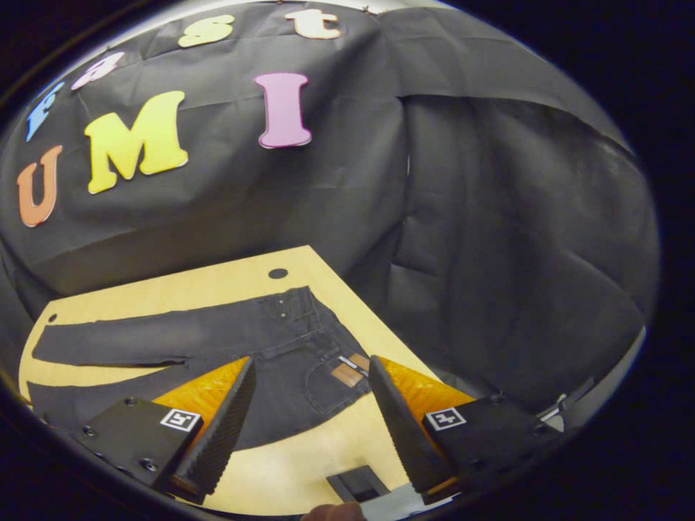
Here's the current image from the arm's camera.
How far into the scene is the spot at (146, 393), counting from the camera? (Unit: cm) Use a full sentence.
The estimated depth of the spot at (146, 393) from the camera is 18.8 centimeters.
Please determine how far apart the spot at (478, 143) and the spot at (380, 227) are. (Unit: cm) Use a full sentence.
Measured in 3D, the distance from the spot at (478, 143) to the spot at (380, 227) is 51.1 centimeters.
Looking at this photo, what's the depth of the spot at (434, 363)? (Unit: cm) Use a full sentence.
Looking through the camera, the spot at (434, 363) is about 98.7 centimeters away.
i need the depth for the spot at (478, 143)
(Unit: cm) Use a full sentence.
The distance from the camera to the spot at (478, 143) is 56.8 centimeters.
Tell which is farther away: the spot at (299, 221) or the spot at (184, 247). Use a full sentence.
Between the spot at (299, 221) and the spot at (184, 247), the one lying at greater depth is the spot at (299, 221).
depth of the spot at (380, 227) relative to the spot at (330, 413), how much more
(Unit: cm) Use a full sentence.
Taking the spot at (330, 413) as the reference, the spot at (380, 227) is farther away by 62.7 centimeters.
